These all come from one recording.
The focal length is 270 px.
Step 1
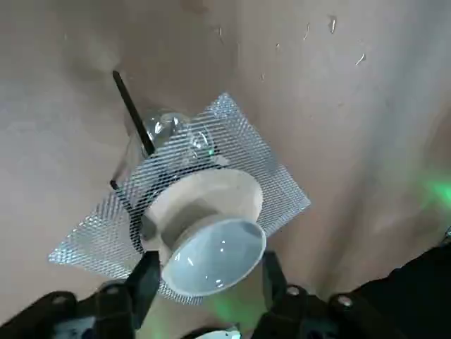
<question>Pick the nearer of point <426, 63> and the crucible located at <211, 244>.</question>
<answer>The crucible located at <211, 244></answer>
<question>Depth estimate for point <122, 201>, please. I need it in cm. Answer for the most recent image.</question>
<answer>14.6cm</answer>
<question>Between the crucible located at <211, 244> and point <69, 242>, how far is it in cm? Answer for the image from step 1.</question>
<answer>7.4cm</answer>
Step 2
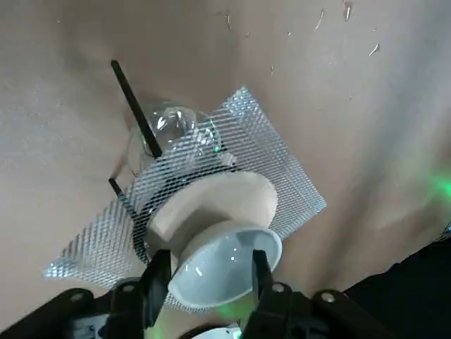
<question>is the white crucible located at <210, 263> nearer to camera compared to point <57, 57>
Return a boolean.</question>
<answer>True</answer>
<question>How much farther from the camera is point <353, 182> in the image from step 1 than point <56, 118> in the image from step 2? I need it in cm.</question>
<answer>26.7cm</answer>
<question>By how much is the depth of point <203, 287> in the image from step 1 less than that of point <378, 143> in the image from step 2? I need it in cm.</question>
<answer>25.7cm</answer>
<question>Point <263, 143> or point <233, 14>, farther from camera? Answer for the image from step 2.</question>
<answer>Point <233, 14></answer>
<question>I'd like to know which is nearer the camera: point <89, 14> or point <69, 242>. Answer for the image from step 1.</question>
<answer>Point <69, 242></answer>
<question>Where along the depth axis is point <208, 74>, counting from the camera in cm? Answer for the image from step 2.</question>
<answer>24.0cm</answer>
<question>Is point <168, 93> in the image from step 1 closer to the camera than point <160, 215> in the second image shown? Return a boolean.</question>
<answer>False</answer>
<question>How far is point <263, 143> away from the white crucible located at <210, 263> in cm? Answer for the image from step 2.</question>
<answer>6.9cm</answer>
